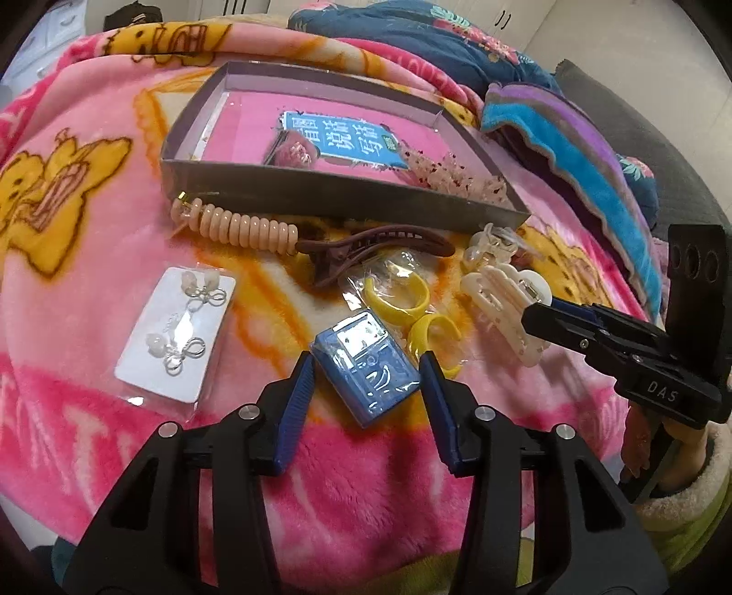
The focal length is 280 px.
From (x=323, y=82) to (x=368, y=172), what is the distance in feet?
0.569

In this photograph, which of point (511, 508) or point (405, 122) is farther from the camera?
point (405, 122)

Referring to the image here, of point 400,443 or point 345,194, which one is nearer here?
point 400,443

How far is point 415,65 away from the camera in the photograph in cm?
41.1

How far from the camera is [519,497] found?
0.044m

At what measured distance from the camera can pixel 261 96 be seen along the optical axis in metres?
0.254

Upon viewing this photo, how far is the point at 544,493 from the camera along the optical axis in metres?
0.050

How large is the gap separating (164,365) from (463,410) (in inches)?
4.30

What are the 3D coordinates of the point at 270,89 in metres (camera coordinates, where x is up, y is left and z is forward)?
(0.246, 0.115, 0.263)

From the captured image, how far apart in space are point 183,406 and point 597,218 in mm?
558

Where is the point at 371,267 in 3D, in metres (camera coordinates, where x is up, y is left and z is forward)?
(0.014, -0.003, 0.159)

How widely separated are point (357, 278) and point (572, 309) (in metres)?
0.143

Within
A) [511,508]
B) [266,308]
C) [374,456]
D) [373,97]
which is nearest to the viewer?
[511,508]

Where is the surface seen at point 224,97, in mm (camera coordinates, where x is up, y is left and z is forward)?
(219, 159, 232)

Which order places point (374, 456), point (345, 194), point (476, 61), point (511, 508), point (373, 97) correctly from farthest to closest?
point (476, 61)
point (373, 97)
point (345, 194)
point (374, 456)
point (511, 508)

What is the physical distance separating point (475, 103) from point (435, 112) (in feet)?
0.649

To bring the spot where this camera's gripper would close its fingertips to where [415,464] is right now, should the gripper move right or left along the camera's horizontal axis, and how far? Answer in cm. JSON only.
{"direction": "right", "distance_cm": 2.5}

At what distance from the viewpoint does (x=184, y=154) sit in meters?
0.156

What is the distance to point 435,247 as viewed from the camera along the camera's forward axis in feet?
0.607

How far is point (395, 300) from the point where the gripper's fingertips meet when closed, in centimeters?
4.1

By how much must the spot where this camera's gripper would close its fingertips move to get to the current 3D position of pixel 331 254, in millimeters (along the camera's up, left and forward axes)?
(53, 17, 6)

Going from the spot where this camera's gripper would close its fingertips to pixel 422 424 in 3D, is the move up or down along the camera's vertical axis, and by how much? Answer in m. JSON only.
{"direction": "down", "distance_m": 0.033}

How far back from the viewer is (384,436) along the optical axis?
4.79 inches

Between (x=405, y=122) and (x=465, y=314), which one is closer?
(x=465, y=314)

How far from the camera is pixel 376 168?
239mm

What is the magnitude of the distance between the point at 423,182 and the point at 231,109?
0.213 m

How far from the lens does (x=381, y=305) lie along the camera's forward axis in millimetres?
145
